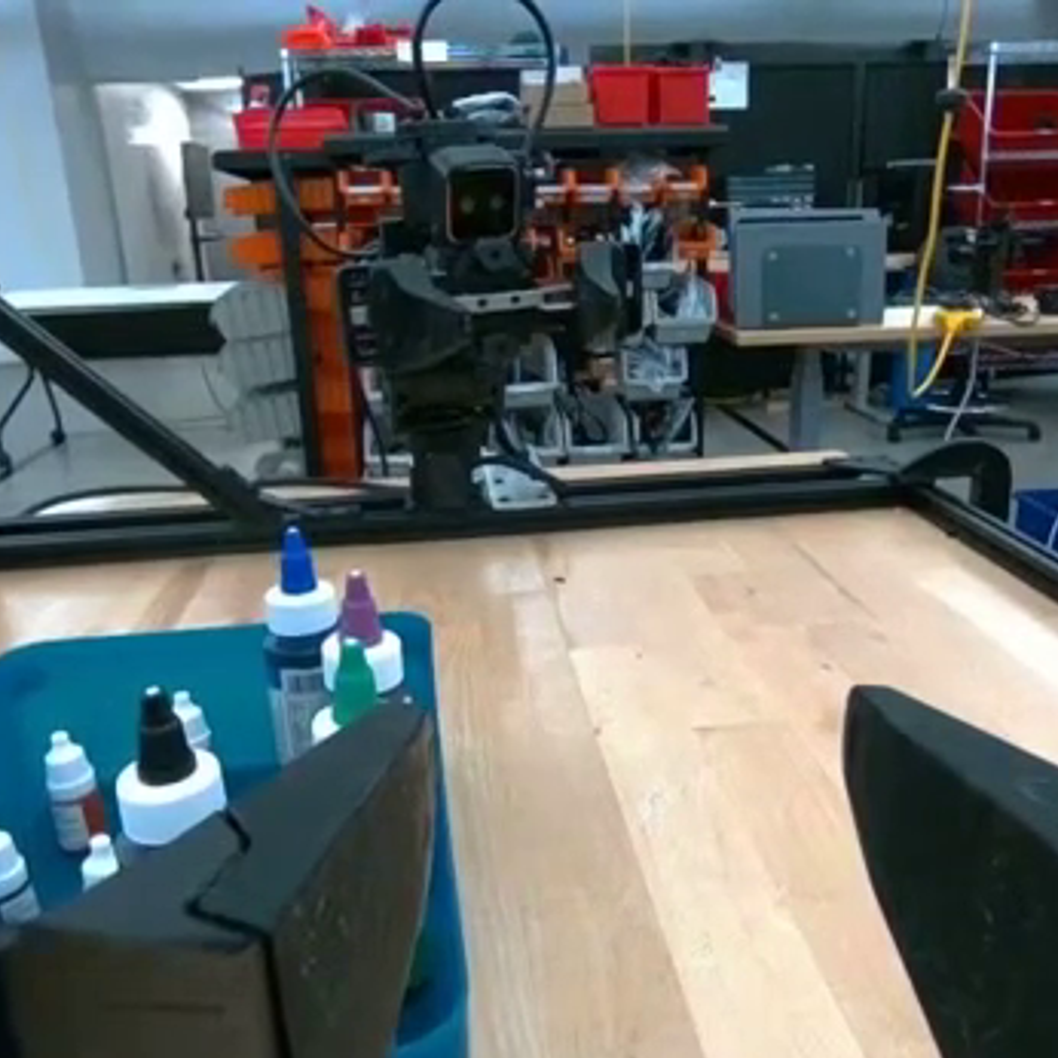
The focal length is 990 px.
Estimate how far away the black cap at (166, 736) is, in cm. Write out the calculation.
Real size ~ 2.3 cm
Opposite edges: (166, 698), (166, 784)
Size in pixels = 784 - 698 = 86 px
Depth = focal length * real size / size in pixels = 990 * 2.3 / 86 = 26.5 cm
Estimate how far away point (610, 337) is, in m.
0.561
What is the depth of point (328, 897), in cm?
6.8
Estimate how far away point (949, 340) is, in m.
2.166
